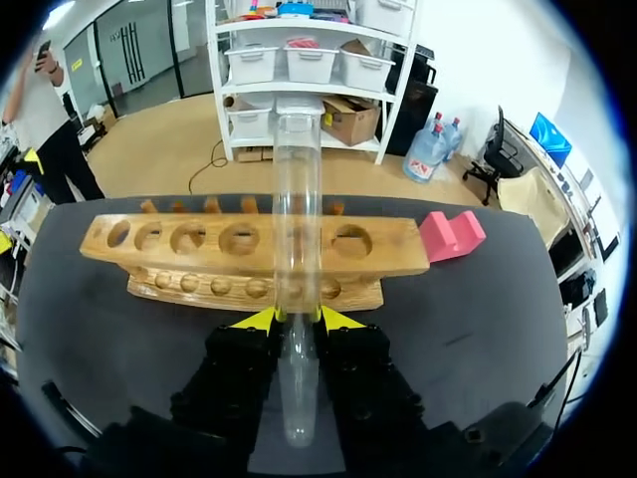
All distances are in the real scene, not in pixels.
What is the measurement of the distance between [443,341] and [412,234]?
135mm

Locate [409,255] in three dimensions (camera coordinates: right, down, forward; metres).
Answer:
(0.058, 0.013, 0.105)

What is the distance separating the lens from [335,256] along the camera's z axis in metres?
0.103

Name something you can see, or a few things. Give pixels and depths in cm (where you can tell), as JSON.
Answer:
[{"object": "clear glass test tube", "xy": [297, 239]}, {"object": "pink block", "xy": [450, 235], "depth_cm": 17.7}, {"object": "wooden rack", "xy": [199, 243]}]

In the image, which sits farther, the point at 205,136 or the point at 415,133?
the point at 205,136

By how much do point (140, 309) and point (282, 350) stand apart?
6.38 inches

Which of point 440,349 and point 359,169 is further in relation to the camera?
point 359,169

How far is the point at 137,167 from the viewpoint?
1429mm

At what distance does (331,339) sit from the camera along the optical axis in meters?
0.075

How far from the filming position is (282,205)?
93 mm

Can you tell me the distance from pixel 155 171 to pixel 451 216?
6.300ft

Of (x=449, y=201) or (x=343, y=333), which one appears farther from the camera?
(x=449, y=201)

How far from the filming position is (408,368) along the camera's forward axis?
140 millimetres

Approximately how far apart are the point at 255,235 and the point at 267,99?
152.9cm

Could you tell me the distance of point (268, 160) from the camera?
146.1cm

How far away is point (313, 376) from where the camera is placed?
8.6cm

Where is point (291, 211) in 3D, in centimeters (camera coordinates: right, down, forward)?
(-0.6, -0.9, 9.1)

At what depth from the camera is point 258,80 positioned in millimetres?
980
